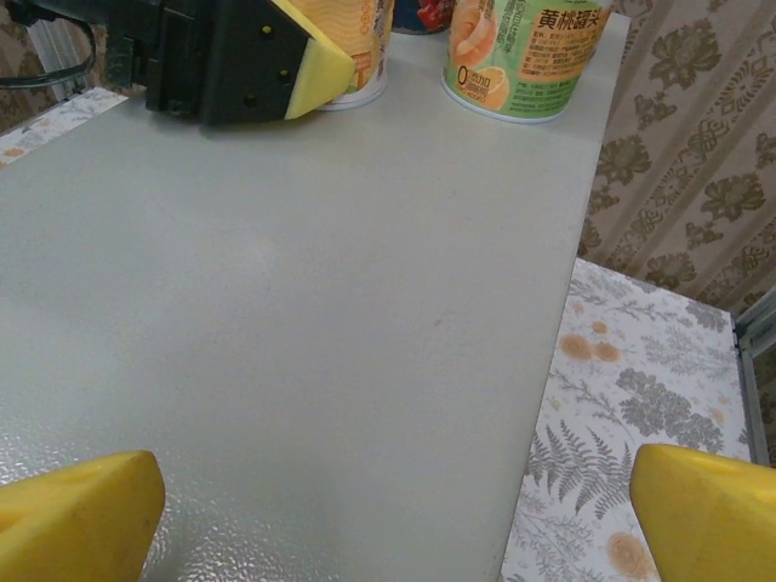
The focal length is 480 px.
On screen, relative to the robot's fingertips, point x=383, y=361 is higher.
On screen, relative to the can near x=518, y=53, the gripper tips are lower.
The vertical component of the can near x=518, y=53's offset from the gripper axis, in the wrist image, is 7.9 centimeters up.
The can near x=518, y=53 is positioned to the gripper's right.
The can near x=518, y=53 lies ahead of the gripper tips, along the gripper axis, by 17.8 centimeters.
